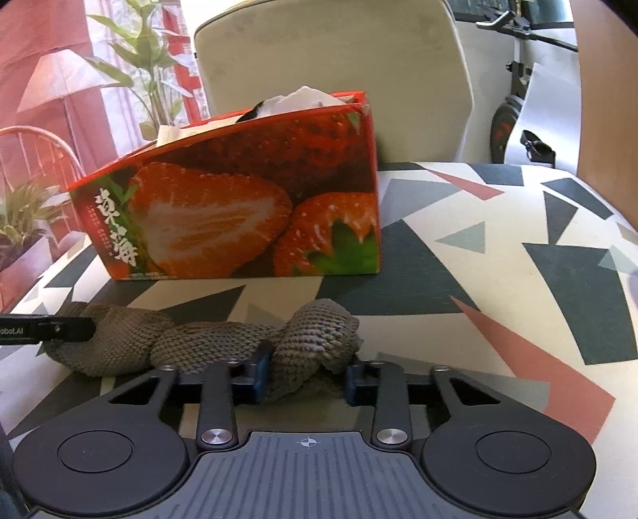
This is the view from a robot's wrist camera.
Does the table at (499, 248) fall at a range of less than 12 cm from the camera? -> No
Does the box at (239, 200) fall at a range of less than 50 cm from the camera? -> Yes
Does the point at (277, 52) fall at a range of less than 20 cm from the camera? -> No
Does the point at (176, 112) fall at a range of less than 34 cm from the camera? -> No
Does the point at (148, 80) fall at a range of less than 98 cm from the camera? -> Yes
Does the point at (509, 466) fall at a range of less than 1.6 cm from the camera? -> No
